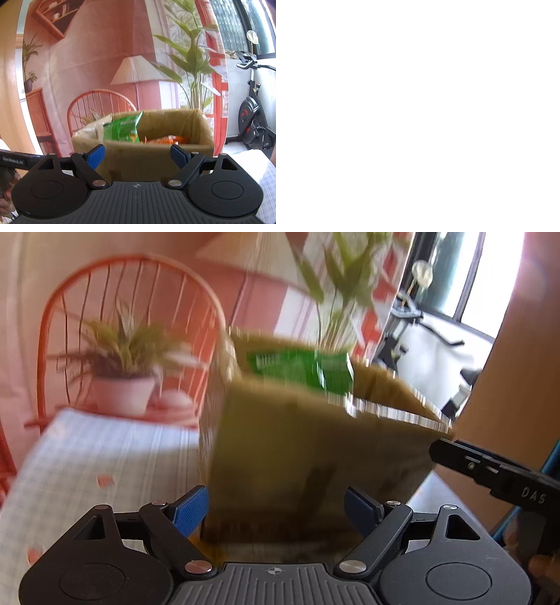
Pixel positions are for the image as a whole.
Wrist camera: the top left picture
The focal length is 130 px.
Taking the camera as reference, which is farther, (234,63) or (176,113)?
(234,63)

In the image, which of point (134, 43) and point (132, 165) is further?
point (134, 43)

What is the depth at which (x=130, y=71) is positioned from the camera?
0.56 m

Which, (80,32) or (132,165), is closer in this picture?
(132,165)

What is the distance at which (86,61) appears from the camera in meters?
0.55

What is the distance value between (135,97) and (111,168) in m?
0.40

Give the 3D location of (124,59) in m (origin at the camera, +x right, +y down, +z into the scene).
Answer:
(-0.049, -0.242, 0.542)

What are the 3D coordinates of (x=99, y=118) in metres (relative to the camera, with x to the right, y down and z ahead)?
(-0.178, 0.023, 0.622)

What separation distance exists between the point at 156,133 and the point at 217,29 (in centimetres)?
62.1

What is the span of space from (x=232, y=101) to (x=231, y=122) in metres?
0.26

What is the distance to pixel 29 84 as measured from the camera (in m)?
0.58

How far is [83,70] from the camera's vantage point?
0.56m

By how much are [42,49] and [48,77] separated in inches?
7.39

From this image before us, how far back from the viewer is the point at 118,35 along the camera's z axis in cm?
51.2

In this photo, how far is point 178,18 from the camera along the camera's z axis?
1.545 feet

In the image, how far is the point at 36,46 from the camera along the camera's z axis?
1.735ft

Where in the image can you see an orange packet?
(165, 140)

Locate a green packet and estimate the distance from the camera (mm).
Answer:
(123, 129), 295 mm

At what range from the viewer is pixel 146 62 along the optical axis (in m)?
0.54
